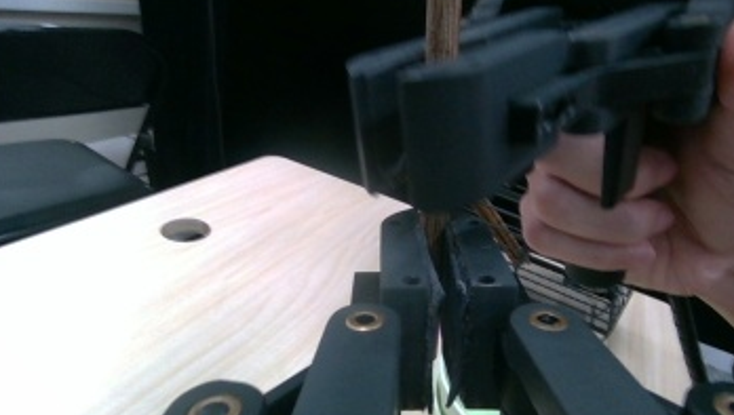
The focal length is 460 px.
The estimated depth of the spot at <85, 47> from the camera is 79.2 centimetres.
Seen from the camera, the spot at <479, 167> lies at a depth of 7.0 centimetres.
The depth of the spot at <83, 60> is 81.0 centimetres.
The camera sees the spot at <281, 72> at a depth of 139.7 centimetres.
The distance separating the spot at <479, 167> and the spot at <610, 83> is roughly 3.9 centimetres.
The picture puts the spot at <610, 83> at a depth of 8.7 centimetres.
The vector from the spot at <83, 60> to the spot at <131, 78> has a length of 11.6 centimetres.
